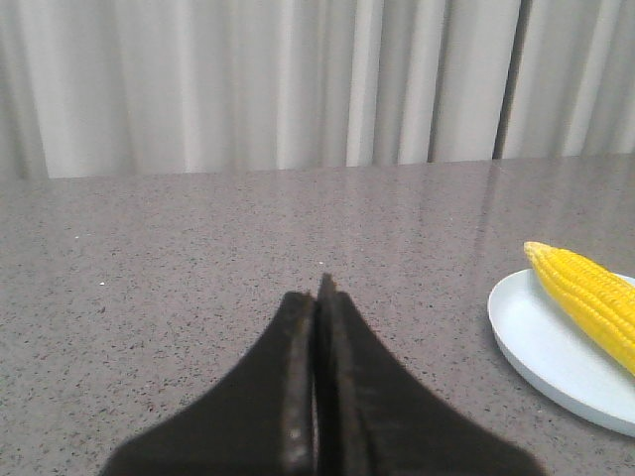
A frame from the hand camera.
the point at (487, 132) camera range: 0.776m
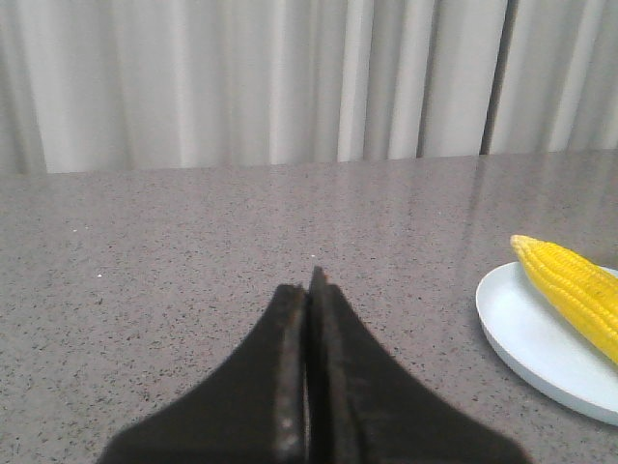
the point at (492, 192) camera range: 0.644m
